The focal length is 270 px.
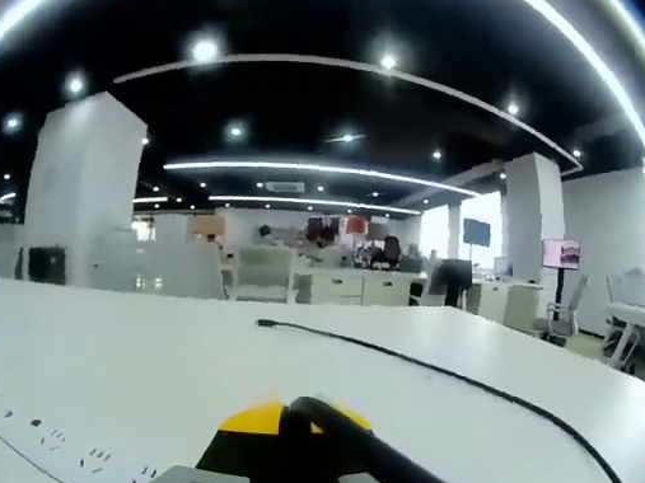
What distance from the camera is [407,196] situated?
5582mm

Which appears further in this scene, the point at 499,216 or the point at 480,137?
the point at 499,216

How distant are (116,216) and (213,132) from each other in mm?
2193

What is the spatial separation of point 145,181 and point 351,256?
4269 millimetres

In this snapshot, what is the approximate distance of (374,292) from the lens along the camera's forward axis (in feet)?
6.83

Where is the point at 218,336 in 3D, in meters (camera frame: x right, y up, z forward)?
(-0.161, -0.146, 0.377)

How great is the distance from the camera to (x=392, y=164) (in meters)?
4.97

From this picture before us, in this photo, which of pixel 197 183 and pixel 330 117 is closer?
pixel 330 117

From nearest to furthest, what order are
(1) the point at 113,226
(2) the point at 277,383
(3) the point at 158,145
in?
1. (2) the point at 277,383
2. (1) the point at 113,226
3. (3) the point at 158,145

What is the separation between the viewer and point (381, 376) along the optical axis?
0.915 ft

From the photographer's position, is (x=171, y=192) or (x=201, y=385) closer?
(x=201, y=385)

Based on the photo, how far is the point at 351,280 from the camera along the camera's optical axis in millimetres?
2065

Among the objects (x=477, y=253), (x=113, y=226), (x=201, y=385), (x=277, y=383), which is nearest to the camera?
(x=201, y=385)

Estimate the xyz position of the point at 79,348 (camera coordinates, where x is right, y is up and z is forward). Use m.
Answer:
(-0.317, -0.133, 0.223)

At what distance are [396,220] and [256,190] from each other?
3057 millimetres

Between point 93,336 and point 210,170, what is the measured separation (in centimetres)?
501.6

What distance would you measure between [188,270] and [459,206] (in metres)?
6.14

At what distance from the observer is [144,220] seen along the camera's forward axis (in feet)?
14.90

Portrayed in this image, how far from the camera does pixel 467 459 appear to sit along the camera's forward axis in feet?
0.41

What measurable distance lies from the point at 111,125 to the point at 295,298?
2.62 m

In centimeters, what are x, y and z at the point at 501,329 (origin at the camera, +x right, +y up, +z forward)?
(41.3, -18.3, 48.7)

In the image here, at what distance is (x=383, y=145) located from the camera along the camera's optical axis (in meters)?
4.25

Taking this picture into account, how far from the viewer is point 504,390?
22.1 centimetres
